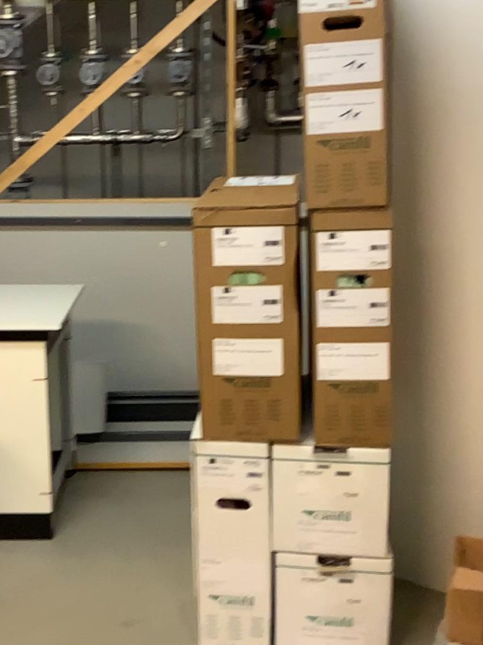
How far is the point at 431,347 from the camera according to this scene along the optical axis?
2828 millimetres

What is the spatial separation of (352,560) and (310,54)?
1305 millimetres

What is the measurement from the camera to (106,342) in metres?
4.39

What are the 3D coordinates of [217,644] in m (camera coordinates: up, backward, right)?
(-0.87, -2.72, -0.06)

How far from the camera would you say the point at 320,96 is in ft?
7.71

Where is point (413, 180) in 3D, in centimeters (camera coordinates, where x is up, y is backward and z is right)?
(39, -271, 47)

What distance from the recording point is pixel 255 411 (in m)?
2.56

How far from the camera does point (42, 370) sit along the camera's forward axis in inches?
133

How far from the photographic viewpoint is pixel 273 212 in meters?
2.54

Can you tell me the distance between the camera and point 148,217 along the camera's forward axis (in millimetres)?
4267

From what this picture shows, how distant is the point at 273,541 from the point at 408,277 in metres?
0.82

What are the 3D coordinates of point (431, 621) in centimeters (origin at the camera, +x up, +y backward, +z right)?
(-86, -292, 54)

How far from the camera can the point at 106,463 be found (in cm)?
401

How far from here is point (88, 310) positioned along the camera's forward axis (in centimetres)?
435
